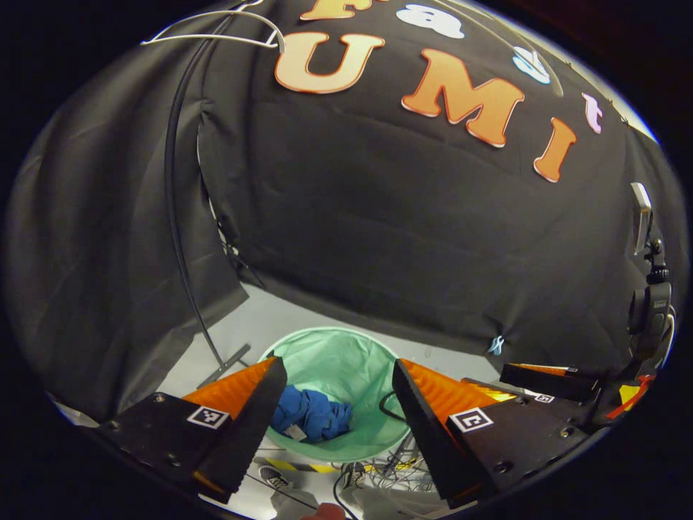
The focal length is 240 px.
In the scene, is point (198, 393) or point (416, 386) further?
point (416, 386)

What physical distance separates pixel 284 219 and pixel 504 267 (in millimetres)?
812

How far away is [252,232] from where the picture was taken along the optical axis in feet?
2.59

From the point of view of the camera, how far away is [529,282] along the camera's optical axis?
2.359 ft

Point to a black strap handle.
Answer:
[387,406]

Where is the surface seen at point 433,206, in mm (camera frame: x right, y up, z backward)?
(259, 179, -636)

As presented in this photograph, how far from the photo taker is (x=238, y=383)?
0.10 metres

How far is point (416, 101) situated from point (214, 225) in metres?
0.78

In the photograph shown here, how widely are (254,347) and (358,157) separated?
30.65 inches

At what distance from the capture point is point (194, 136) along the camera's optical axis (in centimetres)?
52.0

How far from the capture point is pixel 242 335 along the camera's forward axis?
0.74 meters

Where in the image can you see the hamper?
(359, 353)

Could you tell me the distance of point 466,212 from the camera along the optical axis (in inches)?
24.62

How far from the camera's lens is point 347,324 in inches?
36.03

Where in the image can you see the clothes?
(310, 414)

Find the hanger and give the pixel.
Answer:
(211,32)

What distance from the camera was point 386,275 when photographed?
0.81 metres

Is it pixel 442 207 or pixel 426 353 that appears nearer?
pixel 442 207

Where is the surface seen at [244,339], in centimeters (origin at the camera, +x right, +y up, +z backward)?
(-37.0, -32.5, -73.5)

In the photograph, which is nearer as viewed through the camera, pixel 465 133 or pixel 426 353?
pixel 465 133

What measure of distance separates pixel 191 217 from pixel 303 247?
40.9 cm
